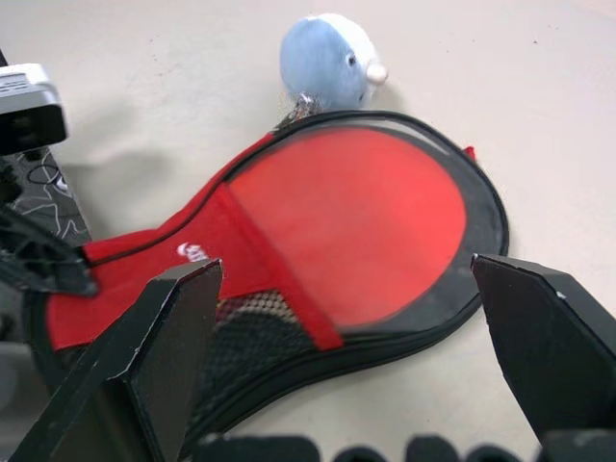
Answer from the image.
How far is the table tennis paddle at x=356, y=226 from me, looking through this camera? Answer: That's 23.1 cm.
Check: point x=252, y=274 nearer than 9 cm to camera? Answer: nope
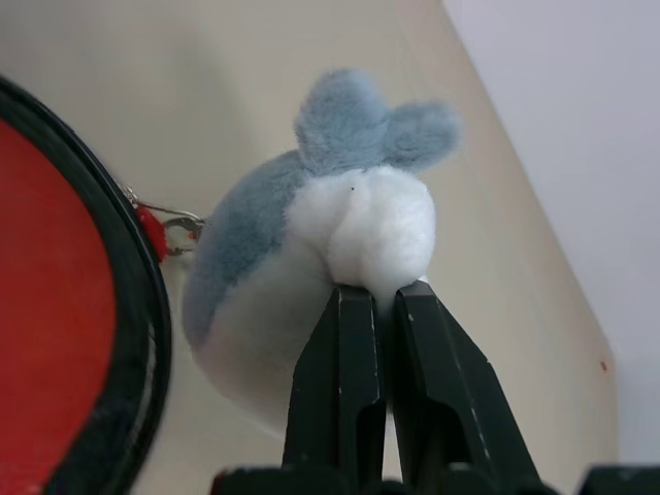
How far is the plush charm at x=298, y=269 from me, looking through this camera? Answer: That's 9.5 cm.
Check: point x=42, y=306 nearer than 10 cm to camera? Answer: nope
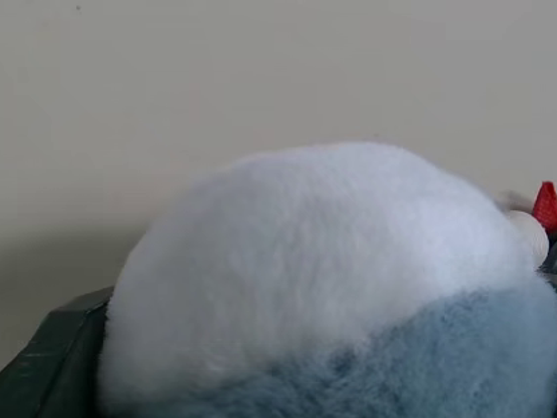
How far is point x=182, y=358 from me, looking through this camera? Answer: That's 6.4 cm.
Check: the small fluffy ball at x=327, y=342 nearer than 10 cm to camera? Answer: yep
